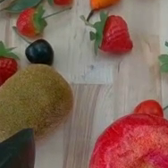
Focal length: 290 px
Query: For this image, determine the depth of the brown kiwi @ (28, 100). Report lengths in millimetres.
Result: Maybe 211mm.
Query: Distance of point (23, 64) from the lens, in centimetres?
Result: 26.8cm.
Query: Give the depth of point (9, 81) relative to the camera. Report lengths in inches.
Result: Maybe 8.7in.
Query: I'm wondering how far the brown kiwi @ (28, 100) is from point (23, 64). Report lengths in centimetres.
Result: approx 6.7cm
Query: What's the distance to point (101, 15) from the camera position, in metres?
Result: It's about 0.254m away.
